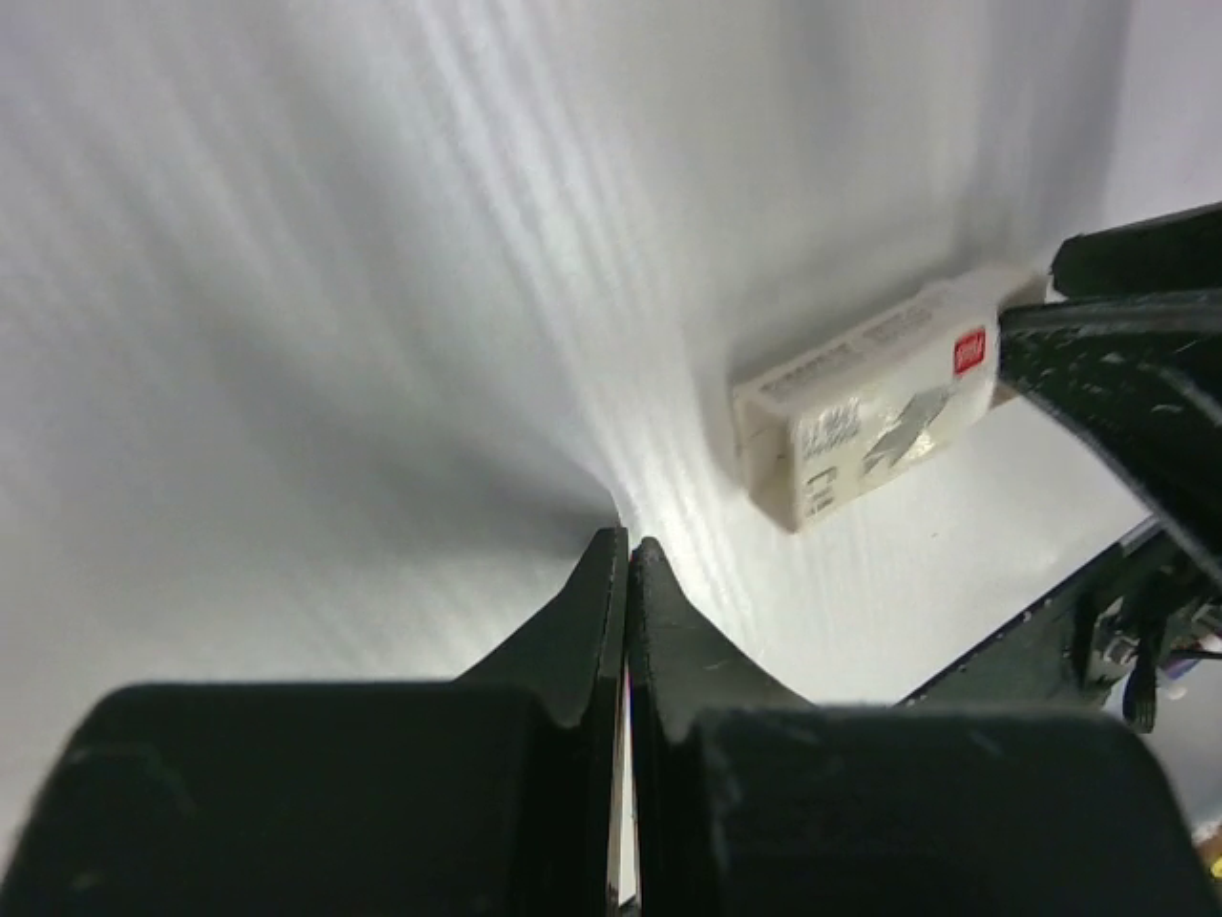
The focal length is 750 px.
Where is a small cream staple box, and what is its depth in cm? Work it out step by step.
Pixel: (846, 415)
Edges: (743, 471), (997, 336)
Apparent span = sqrt((997 - 743)**2 + (471 - 336)**2) = 288 px
True span ~ 5.8 cm
Depth = focal length * true span / apparent span = 750 * 5.8 / 288 = 15.1 cm
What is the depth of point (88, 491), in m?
0.10
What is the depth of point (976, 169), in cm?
14.9
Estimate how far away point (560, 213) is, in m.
0.11
